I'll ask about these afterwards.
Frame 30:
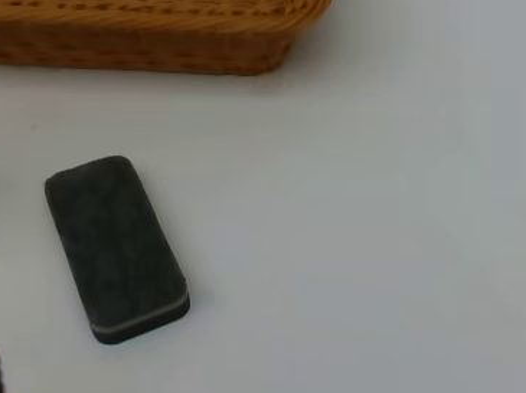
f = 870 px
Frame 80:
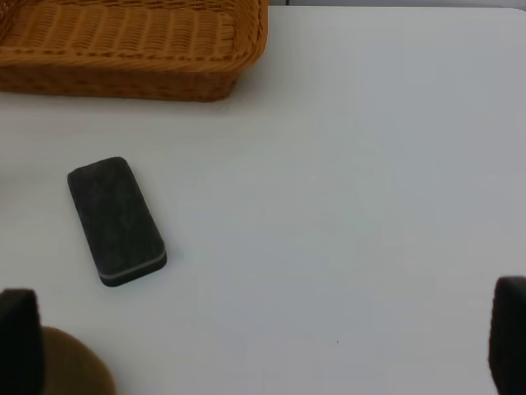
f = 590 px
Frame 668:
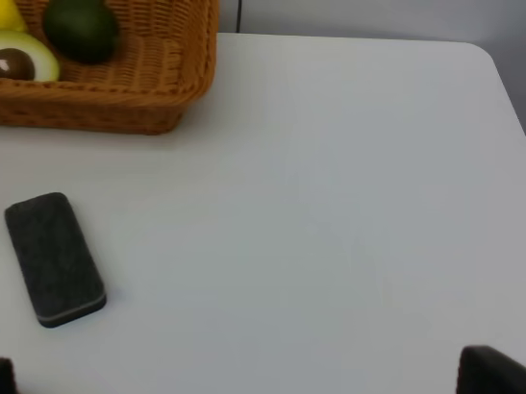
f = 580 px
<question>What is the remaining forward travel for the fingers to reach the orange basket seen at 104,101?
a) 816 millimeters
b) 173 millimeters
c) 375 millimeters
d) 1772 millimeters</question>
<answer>c</answer>
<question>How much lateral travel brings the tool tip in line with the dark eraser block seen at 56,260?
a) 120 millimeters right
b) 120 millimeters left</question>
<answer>b</answer>
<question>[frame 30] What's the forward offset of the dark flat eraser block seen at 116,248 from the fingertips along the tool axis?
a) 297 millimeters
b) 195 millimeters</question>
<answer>a</answer>
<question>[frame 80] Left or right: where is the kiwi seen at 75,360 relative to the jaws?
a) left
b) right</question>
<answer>a</answer>
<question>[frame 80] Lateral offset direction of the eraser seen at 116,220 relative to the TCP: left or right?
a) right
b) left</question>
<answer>b</answer>
